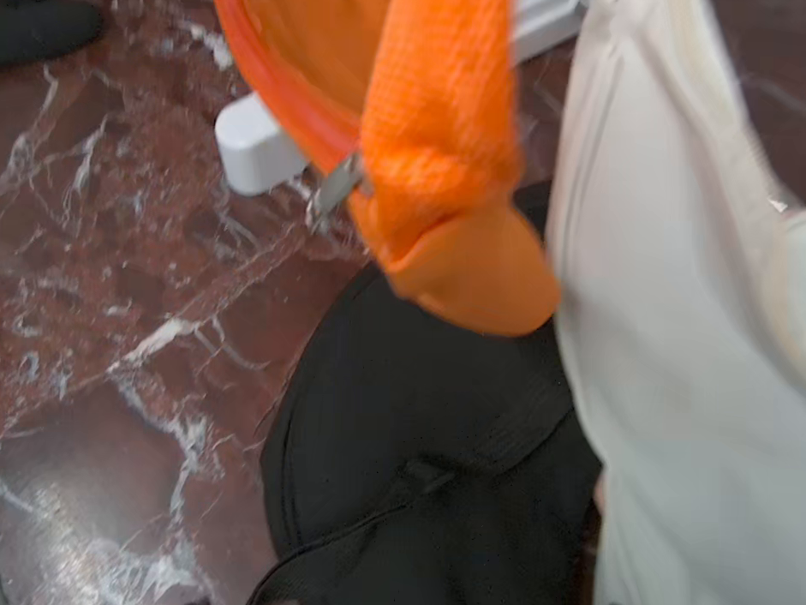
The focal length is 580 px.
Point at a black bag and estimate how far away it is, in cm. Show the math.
Location: (431, 470)
Opposite edges: (271, 534), (574, 572)
Apparent span = sqrt((574 - 271)^2 + (572 - 534)^2) = 305 px
True span: about 15.4 cm
Depth = focal length * true span / apparent span = 580 * 15.4 / 305 = 29.3 cm
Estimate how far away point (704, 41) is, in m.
0.179
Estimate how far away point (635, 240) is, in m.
0.210
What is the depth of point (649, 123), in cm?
19.6
